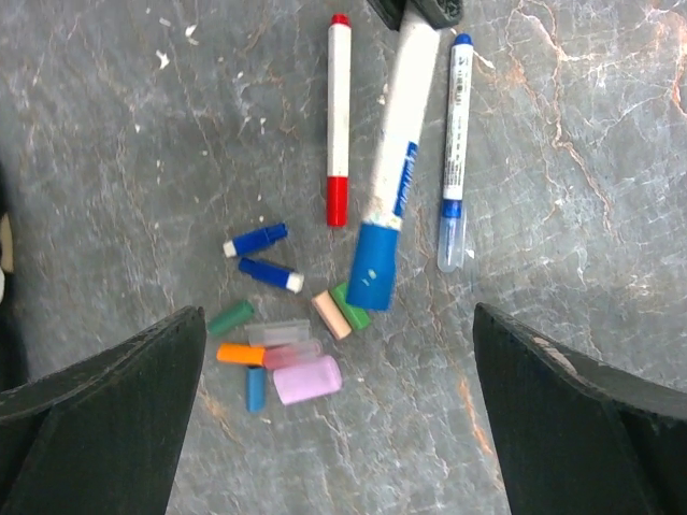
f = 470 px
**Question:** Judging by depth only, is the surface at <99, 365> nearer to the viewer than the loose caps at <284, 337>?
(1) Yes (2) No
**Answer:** 1

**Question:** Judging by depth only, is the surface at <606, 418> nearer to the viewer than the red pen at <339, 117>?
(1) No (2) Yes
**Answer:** 2

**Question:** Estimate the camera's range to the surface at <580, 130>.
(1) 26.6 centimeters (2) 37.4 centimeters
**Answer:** 1

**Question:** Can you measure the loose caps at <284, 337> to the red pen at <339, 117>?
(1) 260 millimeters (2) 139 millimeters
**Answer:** 2

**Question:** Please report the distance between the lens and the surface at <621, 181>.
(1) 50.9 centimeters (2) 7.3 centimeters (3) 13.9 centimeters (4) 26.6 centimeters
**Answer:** 4

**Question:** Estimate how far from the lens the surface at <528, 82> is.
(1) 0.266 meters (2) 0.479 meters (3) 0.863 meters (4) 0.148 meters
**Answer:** 1

